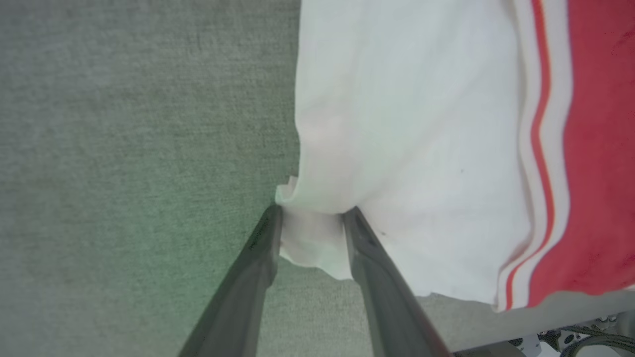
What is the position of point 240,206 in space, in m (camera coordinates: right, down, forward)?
(-0.028, 0.013, 0.089)

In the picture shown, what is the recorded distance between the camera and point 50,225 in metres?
0.084

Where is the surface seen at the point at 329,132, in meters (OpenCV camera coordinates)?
(0.005, -0.013, 0.083)

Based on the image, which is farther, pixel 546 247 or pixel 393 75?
pixel 546 247

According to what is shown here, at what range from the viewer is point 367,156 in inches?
3.47

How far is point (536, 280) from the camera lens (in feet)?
0.394

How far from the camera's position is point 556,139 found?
0.303 feet

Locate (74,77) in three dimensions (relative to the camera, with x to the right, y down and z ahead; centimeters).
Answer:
(-7.3, -2.8, 7.0)

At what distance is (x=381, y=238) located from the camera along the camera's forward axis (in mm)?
102

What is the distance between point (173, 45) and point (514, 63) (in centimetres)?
11.3

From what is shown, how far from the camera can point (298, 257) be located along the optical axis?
10.2 centimetres

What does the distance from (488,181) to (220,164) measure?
105 millimetres

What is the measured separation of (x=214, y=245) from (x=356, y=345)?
94mm

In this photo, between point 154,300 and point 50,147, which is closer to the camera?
point 50,147

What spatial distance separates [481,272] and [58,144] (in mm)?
179

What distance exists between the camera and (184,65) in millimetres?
71

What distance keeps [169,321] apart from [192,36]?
0.116m

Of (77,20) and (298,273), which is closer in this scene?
(77,20)

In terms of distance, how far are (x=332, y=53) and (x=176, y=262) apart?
96 mm

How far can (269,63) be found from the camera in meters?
0.073

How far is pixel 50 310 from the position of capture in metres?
0.098
